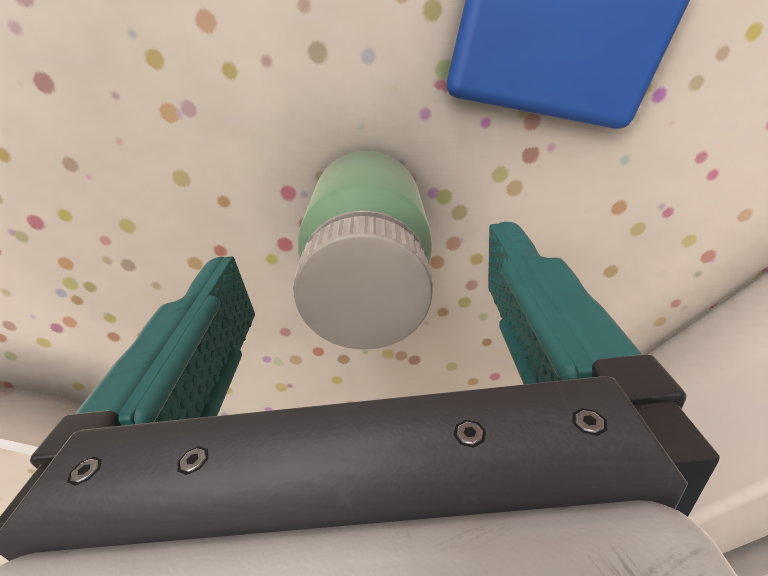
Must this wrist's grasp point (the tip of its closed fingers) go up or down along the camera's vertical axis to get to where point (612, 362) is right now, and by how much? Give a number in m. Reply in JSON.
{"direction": "down", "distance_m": 0.021}

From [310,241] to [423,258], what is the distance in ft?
0.130

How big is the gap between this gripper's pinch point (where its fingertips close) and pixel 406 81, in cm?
9.4

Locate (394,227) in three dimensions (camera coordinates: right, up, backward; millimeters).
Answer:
(4, 20, -132)

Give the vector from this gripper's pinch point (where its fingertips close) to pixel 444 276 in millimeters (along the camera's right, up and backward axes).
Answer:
(44, 1, -84)

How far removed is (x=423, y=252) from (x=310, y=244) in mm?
39

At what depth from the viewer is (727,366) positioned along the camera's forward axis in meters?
0.228

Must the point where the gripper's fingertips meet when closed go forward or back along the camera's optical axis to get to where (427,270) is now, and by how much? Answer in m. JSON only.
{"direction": "back", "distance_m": 0.023}

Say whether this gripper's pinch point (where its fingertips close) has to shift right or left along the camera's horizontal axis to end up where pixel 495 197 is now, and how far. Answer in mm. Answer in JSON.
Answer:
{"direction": "right", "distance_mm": 67}

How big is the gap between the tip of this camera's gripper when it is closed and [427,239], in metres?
0.028

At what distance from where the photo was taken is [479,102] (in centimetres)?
18.0

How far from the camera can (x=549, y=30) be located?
0.161 metres

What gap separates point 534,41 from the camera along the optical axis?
16.3 centimetres

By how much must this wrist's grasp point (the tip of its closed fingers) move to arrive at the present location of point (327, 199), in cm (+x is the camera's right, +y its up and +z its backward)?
(-1.4, 2.7, 0.4)

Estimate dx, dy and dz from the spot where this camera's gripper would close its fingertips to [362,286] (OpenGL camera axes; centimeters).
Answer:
(0.0, -0.6, 2.1)

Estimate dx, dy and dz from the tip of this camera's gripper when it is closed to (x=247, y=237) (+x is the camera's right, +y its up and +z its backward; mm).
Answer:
(-69, 22, -68)

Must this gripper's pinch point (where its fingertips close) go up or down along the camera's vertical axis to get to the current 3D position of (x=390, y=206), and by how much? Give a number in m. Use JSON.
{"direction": "up", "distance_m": 0.024}

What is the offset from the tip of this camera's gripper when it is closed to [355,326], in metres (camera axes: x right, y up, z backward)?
(-0.003, -0.020, 0.012)

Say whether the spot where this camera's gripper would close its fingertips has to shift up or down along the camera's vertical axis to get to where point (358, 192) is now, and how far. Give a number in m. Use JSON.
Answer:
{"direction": "up", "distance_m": 0.029}

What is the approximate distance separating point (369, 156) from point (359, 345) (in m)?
0.091
